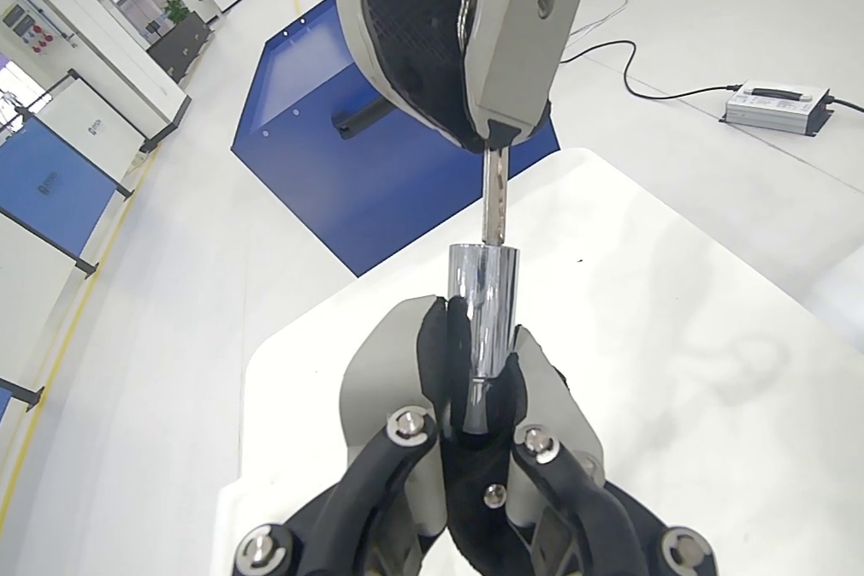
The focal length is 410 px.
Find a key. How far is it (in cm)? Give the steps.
Position in the image: (495, 203)
Endpoints: (492, 244), (497, 151)
Span in the image = sqrt((497 - 492)**2 + (244 - 151)**2) = 93 px
Real span ~ 2.4 cm
Depth = focal length * real span / span in the image = 410 * 2.4 / 93 = 10.6 cm
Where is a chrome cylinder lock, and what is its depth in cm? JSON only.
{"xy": [486, 293], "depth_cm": 11.5}
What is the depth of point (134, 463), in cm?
167.4
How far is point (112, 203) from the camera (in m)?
3.993
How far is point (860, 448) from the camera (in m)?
0.264
